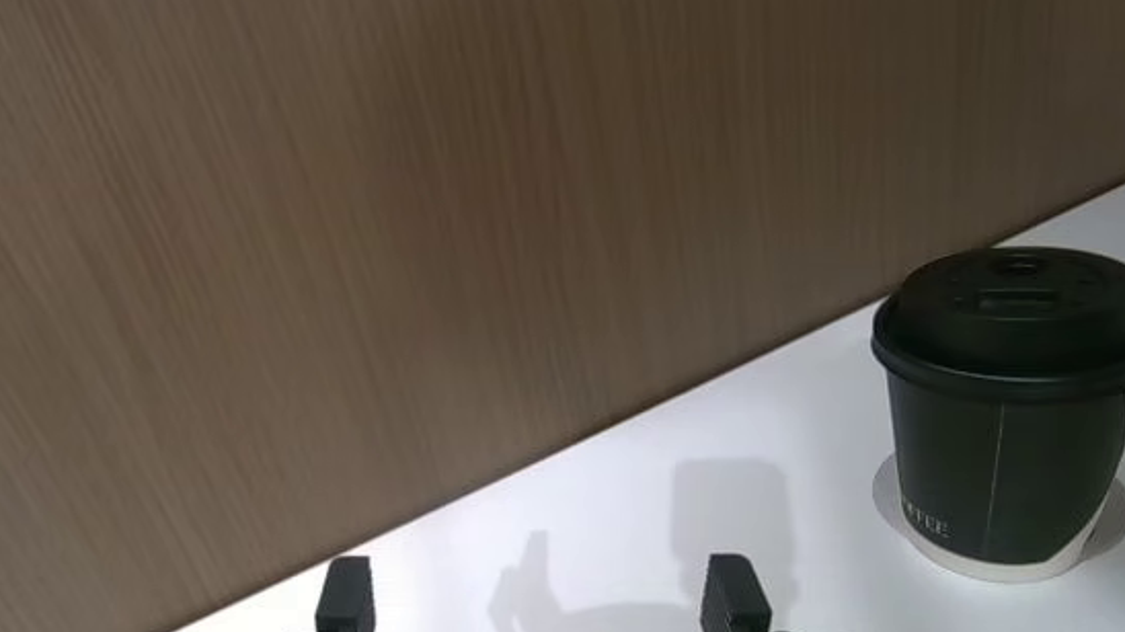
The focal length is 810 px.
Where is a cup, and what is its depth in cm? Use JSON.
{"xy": [1019, 356], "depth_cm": 24.8}
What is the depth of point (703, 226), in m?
0.438
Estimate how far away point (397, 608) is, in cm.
33.0
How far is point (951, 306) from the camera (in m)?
0.262
